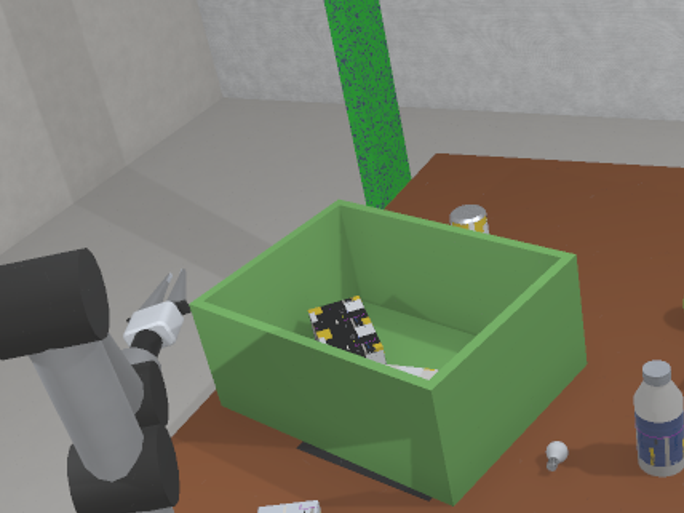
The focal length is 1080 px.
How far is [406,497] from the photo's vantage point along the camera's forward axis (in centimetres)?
126.3

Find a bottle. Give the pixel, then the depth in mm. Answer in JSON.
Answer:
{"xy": [659, 422], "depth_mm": 1170}

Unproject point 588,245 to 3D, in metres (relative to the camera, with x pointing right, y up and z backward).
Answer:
(0.383, 0.017, -1.664)

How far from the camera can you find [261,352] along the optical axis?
1349 mm

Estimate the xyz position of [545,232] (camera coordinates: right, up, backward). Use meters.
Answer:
(0.326, 0.038, -1.722)

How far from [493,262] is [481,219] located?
5.34 inches

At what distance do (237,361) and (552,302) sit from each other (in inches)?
16.17

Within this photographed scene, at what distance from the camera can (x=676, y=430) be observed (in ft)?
3.870

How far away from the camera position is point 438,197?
6.226 ft

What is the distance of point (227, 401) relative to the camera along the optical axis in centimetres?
147.5

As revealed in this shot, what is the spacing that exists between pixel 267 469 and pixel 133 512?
0.257m

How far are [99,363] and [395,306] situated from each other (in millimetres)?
644

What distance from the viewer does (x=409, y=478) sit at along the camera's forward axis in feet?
4.157

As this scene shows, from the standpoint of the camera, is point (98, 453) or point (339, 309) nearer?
point (98, 453)

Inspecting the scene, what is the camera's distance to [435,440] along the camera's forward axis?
46.96 inches

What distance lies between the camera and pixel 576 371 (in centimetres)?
139.2
